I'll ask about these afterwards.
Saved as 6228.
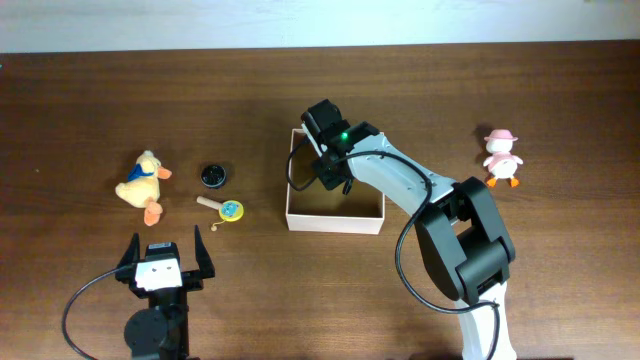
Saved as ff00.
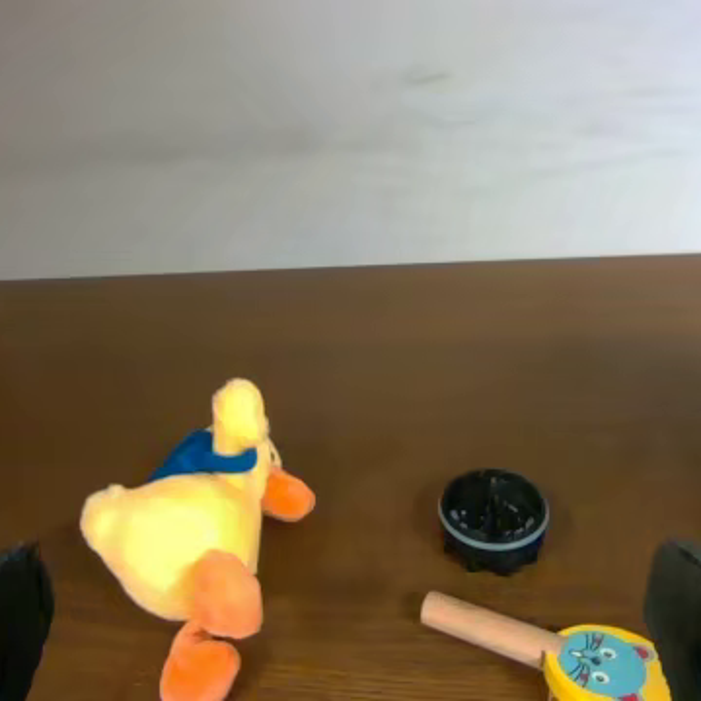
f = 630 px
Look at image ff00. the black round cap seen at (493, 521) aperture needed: 5.1 centimetres.
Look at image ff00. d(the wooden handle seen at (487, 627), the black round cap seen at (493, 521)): 5.4 centimetres.
